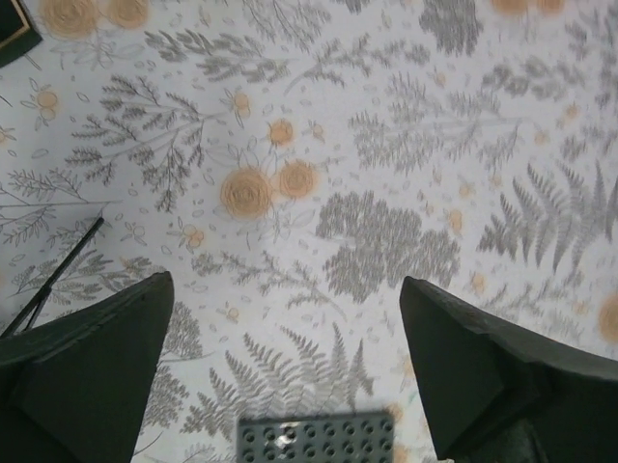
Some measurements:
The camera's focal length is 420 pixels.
depth of the thin black brush seen at (55, 278): 29.0 cm
camera depth of the surface at (242, 244): 32.1 cm
sensor-to-surface at (207, 375) distance: 31.7 cm
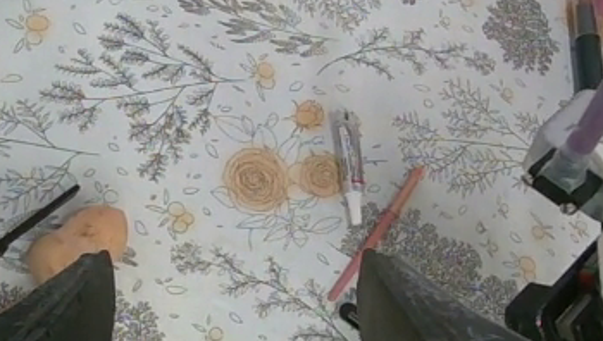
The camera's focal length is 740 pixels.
depth of the pale pink stick seen at (378, 231): 44.6 cm
camera depth of the surface at (440, 119): 48.9 cm
sensor-to-small tube seen at (347, 161) distance: 44.8 cm
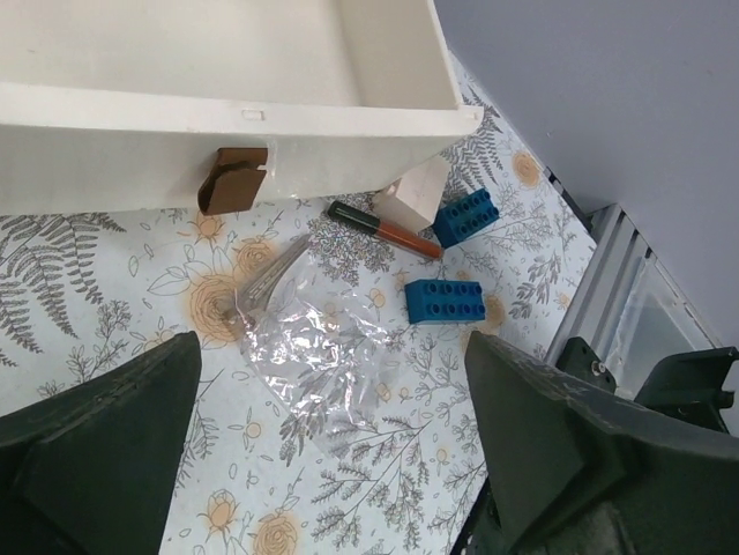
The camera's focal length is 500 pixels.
depth of the beige sponge block seen at (415, 197): 38.4 cm
camera depth of the red-and-black stick seen at (383, 228): 38.6 cm
sensor-to-surface at (51, 97) distance: 14.1 cm
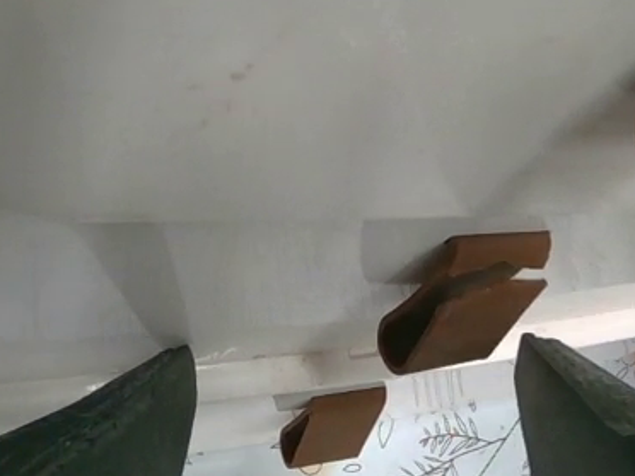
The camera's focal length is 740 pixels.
depth of the brown drawer handles seen at (460, 323): 13.6 cm
camera depth of the surface at (120, 468): 10.3 cm
sensor-to-surface at (396, 331) distance: 14.5 cm
